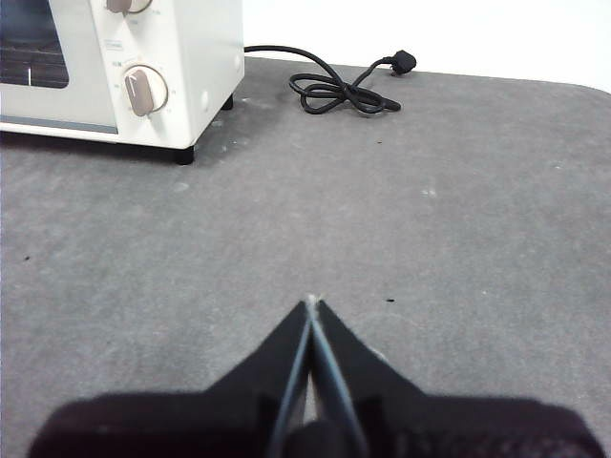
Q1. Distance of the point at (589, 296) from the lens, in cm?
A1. 30 centimetres

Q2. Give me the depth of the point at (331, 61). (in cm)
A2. 70 centimetres

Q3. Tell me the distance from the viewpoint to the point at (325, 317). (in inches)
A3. 4 inches

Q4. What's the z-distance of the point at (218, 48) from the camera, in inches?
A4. 16 inches

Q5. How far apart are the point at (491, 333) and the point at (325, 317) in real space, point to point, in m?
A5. 0.19 metres

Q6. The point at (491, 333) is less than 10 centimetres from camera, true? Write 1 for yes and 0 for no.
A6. 0

